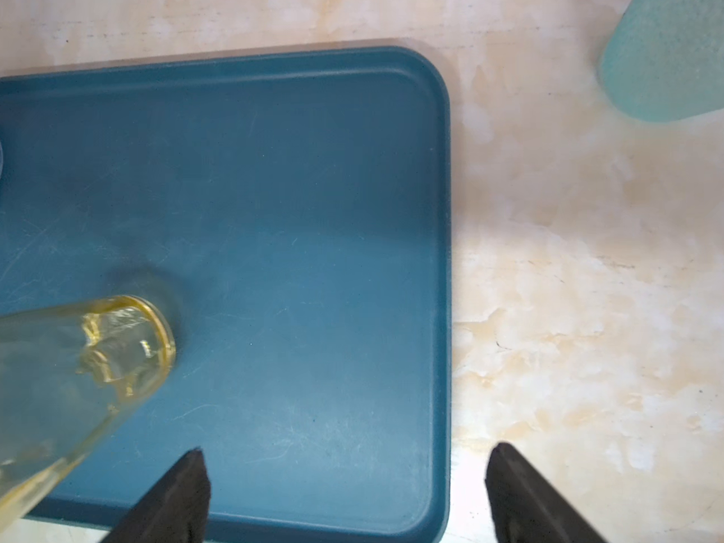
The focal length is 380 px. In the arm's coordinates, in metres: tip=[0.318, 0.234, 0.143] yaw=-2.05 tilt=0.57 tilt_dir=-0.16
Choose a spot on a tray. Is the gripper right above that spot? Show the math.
Tray: pixel (290, 194)
Spot straight below the gripper: (387, 360)
Error right in the picture ≈ -0.056 m
Error up in the picture ≈ 0.091 m
Picture right, in the arm's axes = (cos(yaw), sin(yaw)) = (cos(-2.05), sin(-2.05)) = (-0.461, -0.887)
Picture up, in the arm's axes = (-sin(yaw), cos(yaw)) = (0.887, -0.461)
Move = error right × picture right + error up × picture up = -0.056 × (-0.461, -0.887) + 0.091 × (0.887, -0.461) = (0.107, 0.008) m
Target = tip + move = (0.318, 0.234) + (0.107, 0.008) = (0.425, 0.242) m
Length of the move = √(0.107² + 0.008²) = 0.107 m
Lined up (within 0.02 m)? 0.107 ≥ 0.02, so no
